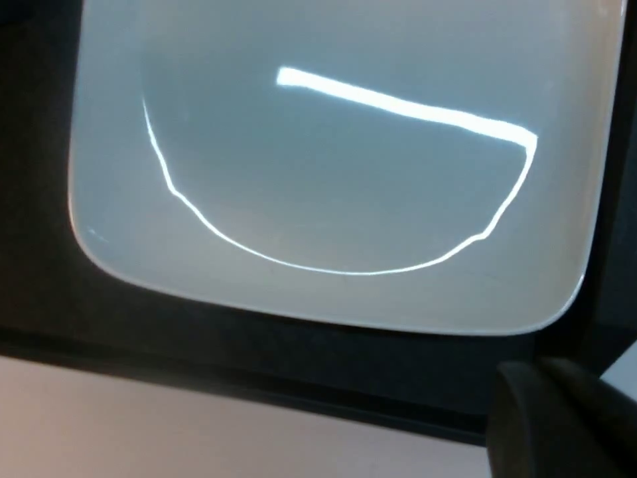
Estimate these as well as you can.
Prompt: What depth does the camera see point (219,250) at? Roughly is fine.
Response: 12 in.

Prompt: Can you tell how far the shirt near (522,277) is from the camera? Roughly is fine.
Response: I don't see any shirt in this image.

